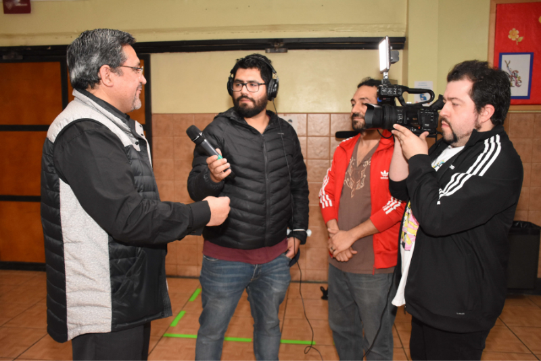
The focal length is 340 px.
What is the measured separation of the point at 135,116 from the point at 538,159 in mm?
3962

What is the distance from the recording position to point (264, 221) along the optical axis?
68.9 inches

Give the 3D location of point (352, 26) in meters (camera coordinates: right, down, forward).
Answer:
(0.77, -1.44, 3.22)

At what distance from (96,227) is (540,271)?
3.87 m

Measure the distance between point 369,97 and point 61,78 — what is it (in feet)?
10.5

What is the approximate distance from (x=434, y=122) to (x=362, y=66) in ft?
6.80

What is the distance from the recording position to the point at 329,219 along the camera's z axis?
199cm

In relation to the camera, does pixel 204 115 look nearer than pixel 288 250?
No

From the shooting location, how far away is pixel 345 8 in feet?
10.6

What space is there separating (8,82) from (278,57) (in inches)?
111

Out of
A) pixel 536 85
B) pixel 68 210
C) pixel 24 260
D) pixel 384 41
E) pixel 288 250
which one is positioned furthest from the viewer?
pixel 24 260

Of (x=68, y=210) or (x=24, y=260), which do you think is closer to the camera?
(x=68, y=210)

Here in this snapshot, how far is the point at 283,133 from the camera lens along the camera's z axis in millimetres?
1910

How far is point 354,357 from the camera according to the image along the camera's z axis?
6.32ft

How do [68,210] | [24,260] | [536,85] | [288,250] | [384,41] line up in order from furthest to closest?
[24,260]
[536,85]
[288,250]
[384,41]
[68,210]

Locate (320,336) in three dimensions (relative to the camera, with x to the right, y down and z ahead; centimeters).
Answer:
(38, 117, 258)

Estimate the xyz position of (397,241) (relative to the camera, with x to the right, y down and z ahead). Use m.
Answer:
(0.66, 0.32, 1.80)

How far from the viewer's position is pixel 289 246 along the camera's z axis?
194 cm

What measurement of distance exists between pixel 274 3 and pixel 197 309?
9.42 ft

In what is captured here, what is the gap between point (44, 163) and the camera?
3.78ft

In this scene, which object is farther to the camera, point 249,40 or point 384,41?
point 249,40

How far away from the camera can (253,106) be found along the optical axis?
1.80 meters

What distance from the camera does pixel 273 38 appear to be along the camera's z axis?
327 cm
